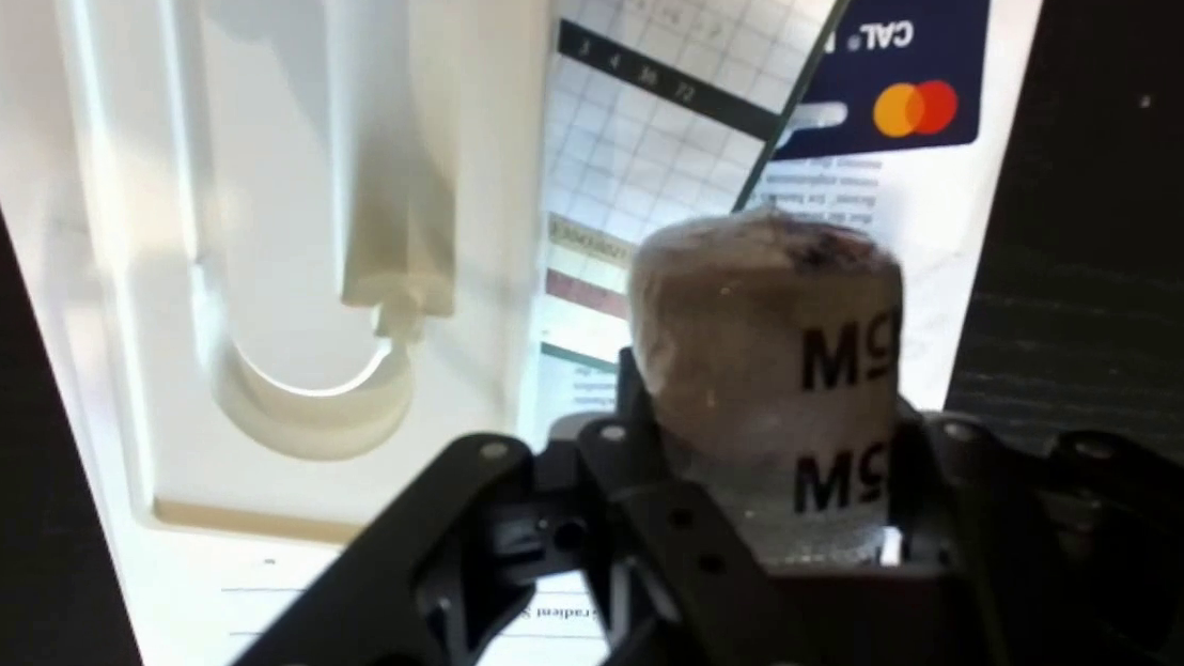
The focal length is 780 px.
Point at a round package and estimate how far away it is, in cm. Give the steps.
Pixel: (767, 397)
Edge pixels: (644, 385), (898, 385)
Span in pixels = 898 - 644 = 254 px
Actual span ≈ 4.4 cm
Depth = focal length * actual span / span in pixels = 780 * 4.4 / 254 = 13.5 cm
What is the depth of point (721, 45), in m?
0.161
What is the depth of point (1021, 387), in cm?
20.7
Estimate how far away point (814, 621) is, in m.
0.088
